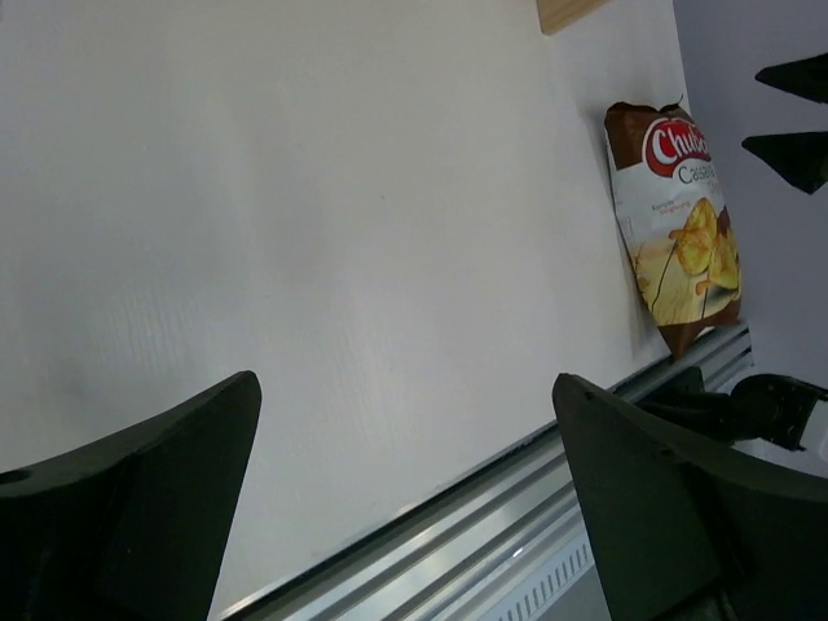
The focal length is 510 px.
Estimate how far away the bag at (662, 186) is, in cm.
53.2
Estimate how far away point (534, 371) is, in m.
0.45
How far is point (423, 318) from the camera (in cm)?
37.5
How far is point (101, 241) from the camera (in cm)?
24.7
